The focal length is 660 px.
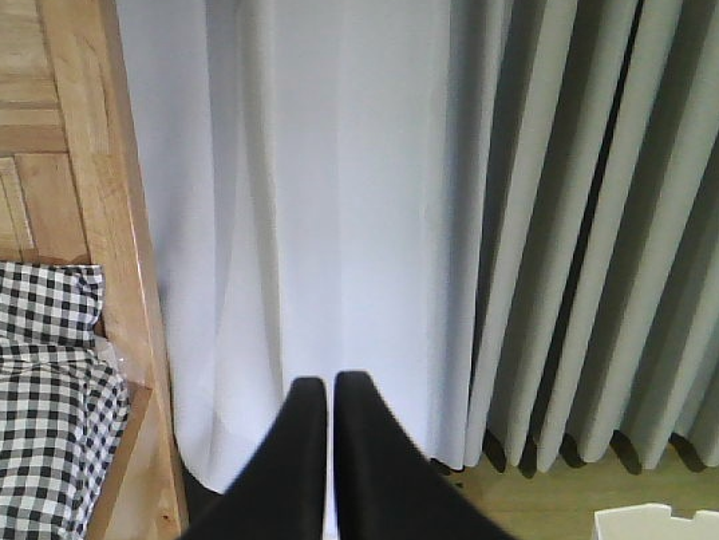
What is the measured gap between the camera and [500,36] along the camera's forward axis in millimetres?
887

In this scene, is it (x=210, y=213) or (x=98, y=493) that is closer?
(x=98, y=493)

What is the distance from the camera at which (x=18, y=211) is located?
2.596 ft

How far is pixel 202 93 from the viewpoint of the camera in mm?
870

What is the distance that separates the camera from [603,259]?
42.99 inches

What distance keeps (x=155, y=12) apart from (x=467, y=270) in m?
0.598

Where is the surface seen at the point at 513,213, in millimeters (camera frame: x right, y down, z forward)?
(238, -87, 1040)

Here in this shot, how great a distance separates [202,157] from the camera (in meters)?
0.902

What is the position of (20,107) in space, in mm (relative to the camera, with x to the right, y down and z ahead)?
(-378, -181, 727)

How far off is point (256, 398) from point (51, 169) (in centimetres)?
43.7

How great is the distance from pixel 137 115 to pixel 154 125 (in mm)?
28

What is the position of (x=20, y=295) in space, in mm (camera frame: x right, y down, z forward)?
(-411, 31, 794)

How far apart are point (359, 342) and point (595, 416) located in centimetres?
55.5

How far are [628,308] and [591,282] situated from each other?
0.107 meters

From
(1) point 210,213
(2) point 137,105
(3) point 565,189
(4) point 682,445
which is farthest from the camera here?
(4) point 682,445

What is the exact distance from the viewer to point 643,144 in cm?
107.6

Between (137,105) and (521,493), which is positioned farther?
(521,493)

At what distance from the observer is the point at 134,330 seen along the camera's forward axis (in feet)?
2.865

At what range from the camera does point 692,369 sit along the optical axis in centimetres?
122.6

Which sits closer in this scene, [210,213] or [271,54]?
[271,54]

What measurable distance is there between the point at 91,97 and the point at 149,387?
0.407 metres

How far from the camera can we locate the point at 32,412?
0.673 m

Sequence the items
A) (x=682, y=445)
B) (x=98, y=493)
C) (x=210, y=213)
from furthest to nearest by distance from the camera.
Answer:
(x=682, y=445) > (x=210, y=213) > (x=98, y=493)
